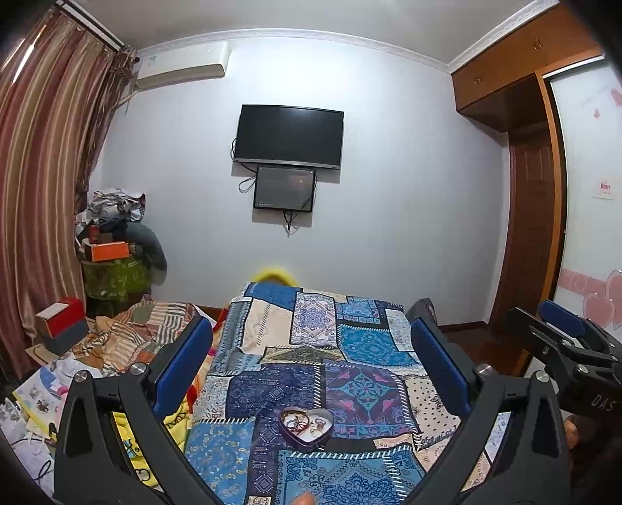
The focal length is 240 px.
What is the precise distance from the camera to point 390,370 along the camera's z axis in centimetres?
59.4

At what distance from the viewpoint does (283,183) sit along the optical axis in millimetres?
1533

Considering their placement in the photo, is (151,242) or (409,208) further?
(409,208)

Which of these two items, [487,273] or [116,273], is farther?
[487,273]

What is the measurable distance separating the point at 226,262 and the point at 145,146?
1197 millimetres

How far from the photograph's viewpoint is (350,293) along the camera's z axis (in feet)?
5.82

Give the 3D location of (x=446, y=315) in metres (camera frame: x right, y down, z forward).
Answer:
(1.231, 0.596, 1.896)

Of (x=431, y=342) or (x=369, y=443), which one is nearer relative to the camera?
(x=431, y=342)

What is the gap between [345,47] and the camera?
1.45m

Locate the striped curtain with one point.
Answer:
[43,194]

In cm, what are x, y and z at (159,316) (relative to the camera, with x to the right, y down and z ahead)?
(-75.0, 32.4, 97.1)

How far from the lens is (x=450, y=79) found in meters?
1.54

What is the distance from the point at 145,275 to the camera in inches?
58.84

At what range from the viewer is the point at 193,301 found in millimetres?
1682

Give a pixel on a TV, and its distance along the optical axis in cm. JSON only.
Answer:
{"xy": [289, 136], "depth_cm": 148.7}

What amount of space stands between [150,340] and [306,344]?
66.9 centimetres

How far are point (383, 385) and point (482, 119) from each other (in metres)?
2.37

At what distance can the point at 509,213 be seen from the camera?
1.71 m

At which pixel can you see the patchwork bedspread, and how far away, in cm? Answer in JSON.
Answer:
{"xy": [311, 350], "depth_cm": 67.6}

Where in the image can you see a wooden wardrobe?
[529, 233]

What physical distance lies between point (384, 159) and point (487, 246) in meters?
1.31

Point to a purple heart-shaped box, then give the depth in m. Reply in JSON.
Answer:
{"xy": [307, 428], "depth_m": 0.335}
